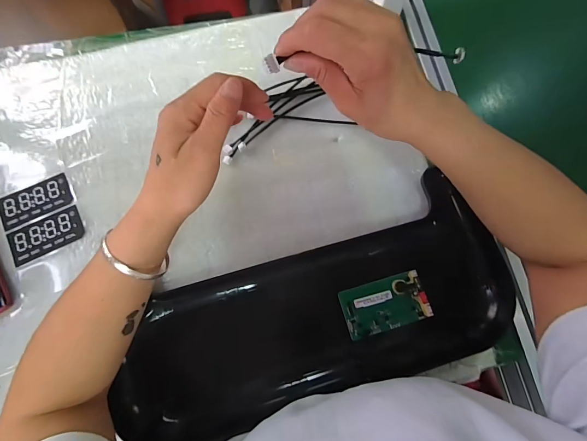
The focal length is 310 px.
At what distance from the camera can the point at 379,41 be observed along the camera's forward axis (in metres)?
0.195

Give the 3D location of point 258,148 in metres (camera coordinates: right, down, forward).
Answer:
(-0.051, -0.104, 0.454)

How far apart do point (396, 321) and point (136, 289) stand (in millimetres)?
298

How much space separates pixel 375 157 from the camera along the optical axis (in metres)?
0.461

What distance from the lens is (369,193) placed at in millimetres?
444

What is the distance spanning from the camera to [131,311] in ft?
0.870

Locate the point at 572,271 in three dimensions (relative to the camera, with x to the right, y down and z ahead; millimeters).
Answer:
(231, 42, 260)

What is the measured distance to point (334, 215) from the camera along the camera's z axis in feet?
1.430

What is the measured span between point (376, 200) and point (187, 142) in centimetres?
29.4

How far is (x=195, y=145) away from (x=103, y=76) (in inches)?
14.83

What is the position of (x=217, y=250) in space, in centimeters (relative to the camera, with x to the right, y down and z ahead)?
(-10.0, 3.9, 41.3)

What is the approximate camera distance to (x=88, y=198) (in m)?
0.423

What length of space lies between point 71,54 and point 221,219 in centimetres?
37.1

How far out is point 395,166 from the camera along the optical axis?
45.8 cm

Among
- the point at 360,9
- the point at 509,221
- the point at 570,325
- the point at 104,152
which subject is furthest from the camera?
the point at 104,152

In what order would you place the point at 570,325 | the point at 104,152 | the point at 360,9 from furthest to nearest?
the point at 104,152
the point at 570,325
the point at 360,9

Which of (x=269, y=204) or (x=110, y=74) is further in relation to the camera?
(x=110, y=74)

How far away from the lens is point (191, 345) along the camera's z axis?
0.424m

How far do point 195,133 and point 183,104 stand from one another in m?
0.025

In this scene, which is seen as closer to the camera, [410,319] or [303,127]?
[410,319]

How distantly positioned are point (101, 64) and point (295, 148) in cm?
32.9

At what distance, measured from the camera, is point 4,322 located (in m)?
0.383

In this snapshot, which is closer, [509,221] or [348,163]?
[509,221]
